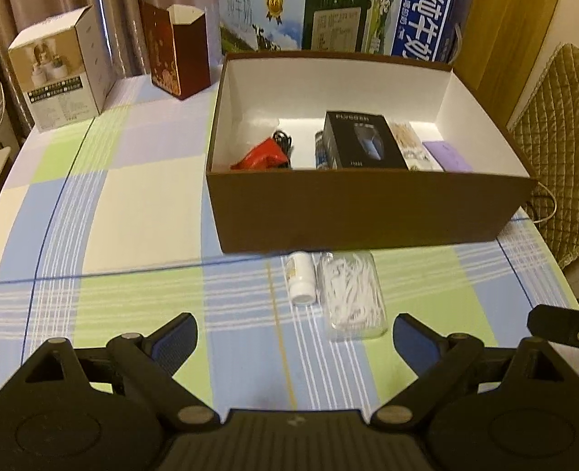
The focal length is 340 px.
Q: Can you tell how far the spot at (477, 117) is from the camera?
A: 39.5 cm
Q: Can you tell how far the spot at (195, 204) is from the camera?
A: 40.4 cm
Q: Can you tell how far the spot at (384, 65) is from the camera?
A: 43.3 cm
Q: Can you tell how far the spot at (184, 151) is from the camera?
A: 45.9 cm
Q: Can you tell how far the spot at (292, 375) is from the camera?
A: 29.0 cm
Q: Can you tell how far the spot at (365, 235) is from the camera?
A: 34.9 cm
